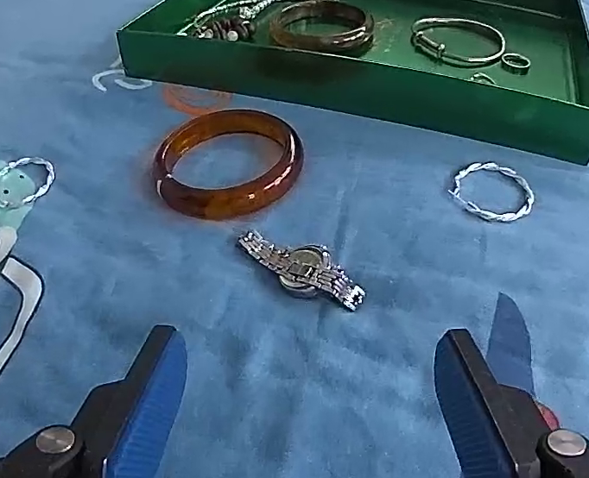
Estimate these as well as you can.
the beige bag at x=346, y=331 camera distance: not found
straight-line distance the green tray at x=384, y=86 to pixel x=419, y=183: 6.1 cm
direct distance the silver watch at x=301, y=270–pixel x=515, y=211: 10.3 cm
